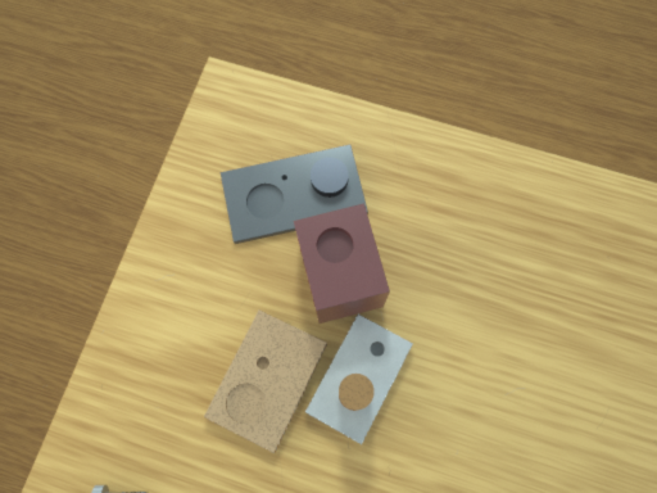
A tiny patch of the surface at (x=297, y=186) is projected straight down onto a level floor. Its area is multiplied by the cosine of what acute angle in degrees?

0

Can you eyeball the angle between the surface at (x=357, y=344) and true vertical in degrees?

90

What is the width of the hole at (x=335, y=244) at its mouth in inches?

1

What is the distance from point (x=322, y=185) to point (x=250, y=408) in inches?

8

